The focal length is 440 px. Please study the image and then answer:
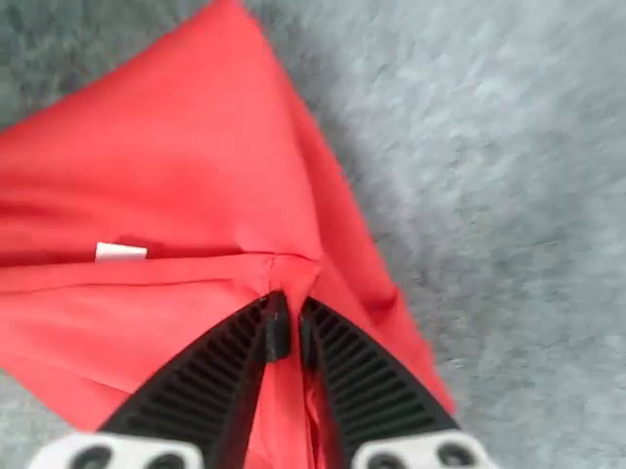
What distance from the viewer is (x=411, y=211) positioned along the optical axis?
0.159 meters

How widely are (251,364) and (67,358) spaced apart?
0.083 meters

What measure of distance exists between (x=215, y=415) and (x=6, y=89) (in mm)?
122

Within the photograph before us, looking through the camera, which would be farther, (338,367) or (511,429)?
(511,429)

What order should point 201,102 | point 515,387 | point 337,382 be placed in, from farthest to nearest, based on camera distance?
point 515,387
point 201,102
point 337,382

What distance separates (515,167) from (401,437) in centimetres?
11.1

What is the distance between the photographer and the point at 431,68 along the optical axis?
143 mm

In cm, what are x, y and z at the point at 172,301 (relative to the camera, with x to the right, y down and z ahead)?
(-4.9, 2.2, 14.5)

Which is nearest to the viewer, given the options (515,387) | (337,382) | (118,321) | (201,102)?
(337,382)

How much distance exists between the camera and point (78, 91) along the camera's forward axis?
130mm

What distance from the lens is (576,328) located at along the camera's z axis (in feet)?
0.594

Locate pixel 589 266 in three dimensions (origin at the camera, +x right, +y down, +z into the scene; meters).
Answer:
(0.103, 0.012, 0.171)

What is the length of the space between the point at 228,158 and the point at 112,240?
4.7 cm

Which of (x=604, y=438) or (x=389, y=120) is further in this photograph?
(x=604, y=438)

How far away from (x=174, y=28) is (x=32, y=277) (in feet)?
0.292

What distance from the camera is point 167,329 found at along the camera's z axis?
0.485 feet

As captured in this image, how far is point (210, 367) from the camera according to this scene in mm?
96

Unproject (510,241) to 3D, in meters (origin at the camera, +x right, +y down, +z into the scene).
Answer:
(0.070, 0.003, 0.165)

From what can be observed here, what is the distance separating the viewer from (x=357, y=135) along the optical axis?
0.487ft

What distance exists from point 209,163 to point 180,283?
0.041 meters

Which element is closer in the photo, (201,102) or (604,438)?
(201,102)

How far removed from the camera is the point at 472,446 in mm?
75

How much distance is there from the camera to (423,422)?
0.082 meters
